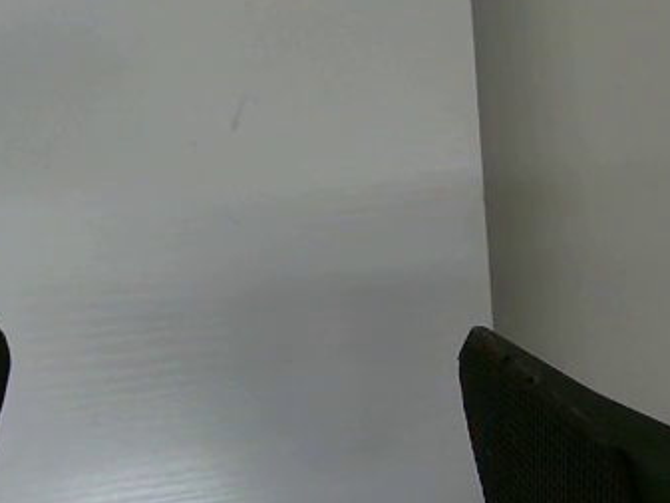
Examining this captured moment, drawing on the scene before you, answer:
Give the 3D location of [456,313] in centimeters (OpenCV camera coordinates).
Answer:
(5.5, 2.8, 36.7)

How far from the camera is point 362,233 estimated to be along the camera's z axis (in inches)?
13.55

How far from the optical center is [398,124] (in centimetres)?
35.1

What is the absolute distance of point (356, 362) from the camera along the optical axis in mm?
344

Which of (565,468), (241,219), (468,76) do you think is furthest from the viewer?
(468,76)

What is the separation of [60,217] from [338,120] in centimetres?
12.5

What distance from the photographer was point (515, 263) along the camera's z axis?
38.2cm

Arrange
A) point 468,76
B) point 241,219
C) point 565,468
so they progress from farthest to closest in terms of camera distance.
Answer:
point 468,76 → point 241,219 → point 565,468

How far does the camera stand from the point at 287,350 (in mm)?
329

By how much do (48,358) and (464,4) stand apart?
240 millimetres

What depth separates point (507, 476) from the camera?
0.403ft

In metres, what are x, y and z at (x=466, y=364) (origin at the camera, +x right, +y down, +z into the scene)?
(0.024, 0.021, 0.149)

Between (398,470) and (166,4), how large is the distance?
0.224 m

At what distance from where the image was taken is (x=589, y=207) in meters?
0.363

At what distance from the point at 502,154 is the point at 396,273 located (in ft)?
0.266

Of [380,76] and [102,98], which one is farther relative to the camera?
[380,76]

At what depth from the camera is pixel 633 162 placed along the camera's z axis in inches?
13.35

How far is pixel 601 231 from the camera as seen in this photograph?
0.357m

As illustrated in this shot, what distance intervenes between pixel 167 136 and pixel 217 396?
0.351ft

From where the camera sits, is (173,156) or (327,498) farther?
(327,498)

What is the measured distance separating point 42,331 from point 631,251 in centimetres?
24.3

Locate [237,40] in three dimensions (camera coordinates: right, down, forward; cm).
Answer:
(-4.0, -8.6, 31.6)

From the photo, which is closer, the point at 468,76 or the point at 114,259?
the point at 114,259
